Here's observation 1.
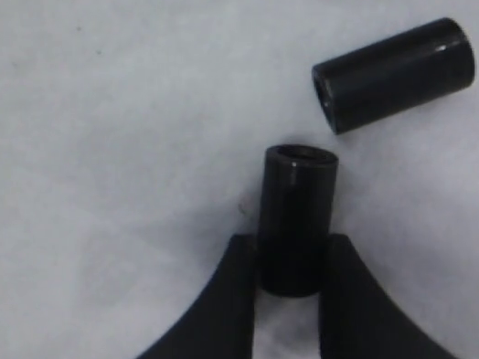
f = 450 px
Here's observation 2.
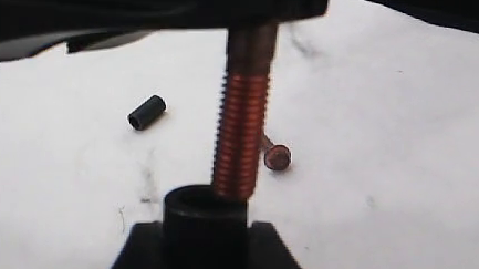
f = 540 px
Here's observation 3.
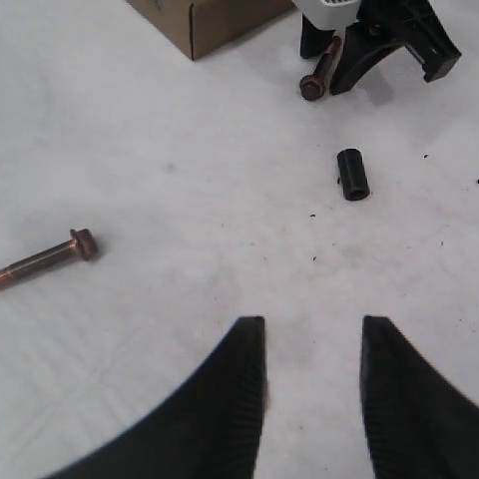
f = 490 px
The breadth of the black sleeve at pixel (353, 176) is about 1.7 cm.
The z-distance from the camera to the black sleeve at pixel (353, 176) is 33.8 cm.
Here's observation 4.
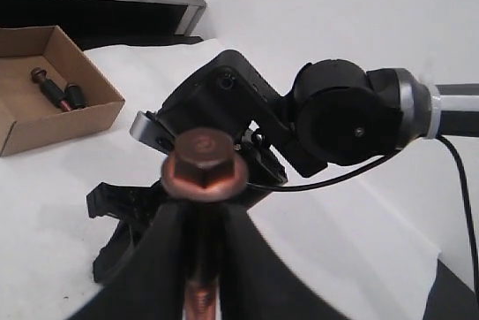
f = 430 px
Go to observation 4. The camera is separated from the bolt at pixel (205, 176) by 9.3 cm.
